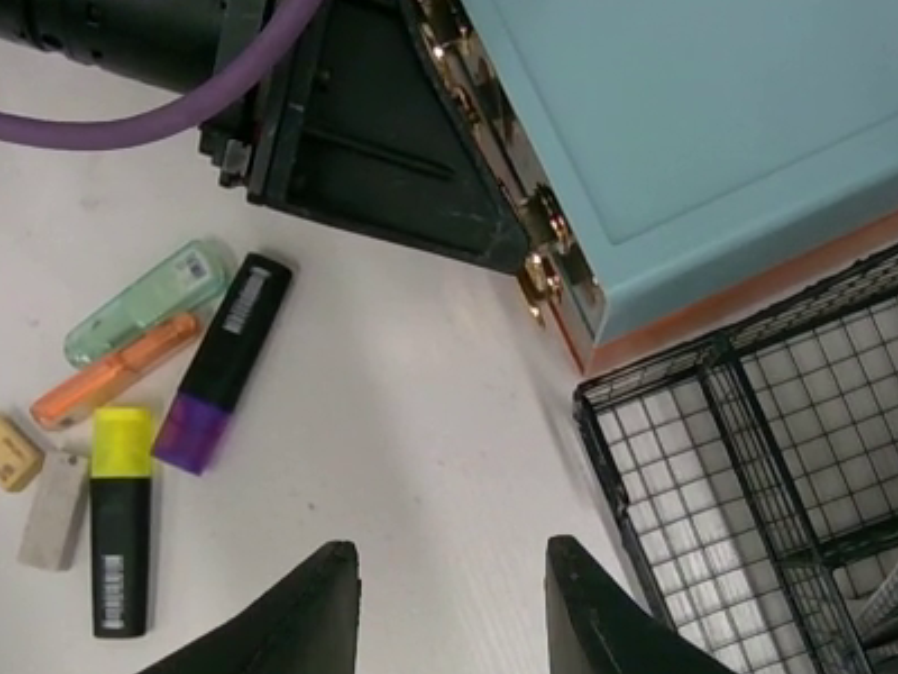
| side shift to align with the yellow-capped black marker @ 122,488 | Left 15.6 centimetres. |
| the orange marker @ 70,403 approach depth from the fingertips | 19.0 centimetres. |
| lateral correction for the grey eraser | Left 19.0 centimetres. |
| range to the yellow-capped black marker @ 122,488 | 39.8 centimetres. |
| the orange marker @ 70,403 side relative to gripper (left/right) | Left. |
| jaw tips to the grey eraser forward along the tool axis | 14.9 centimetres. |
